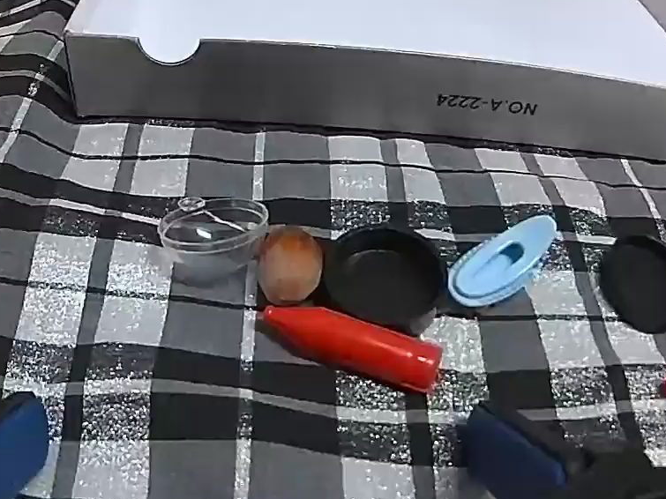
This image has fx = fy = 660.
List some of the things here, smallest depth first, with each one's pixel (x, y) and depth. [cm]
red plastic bottle: [406, 362]; 15.7 cm
brown nut: [290, 267]; 17.1 cm
black round container: [389, 276]; 17.9 cm
clear plastic lid: [197, 225]; 19.2 cm

